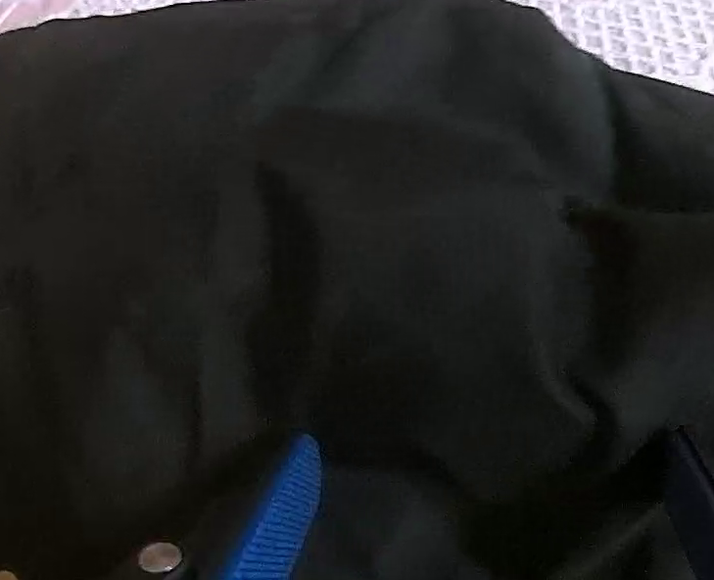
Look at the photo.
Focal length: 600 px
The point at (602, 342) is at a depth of 0.123 metres.
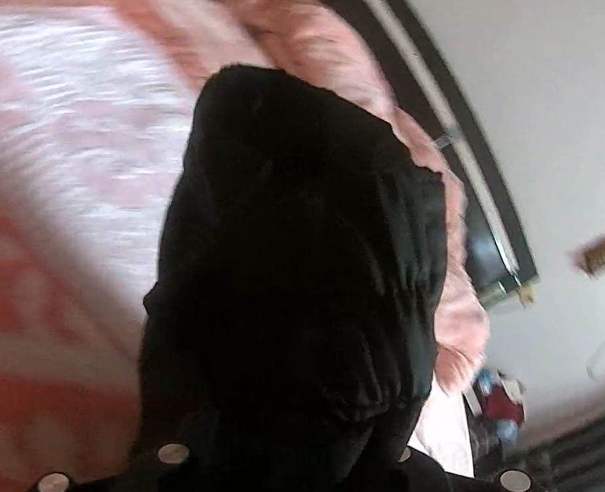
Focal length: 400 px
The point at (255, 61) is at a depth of 0.938 metres.
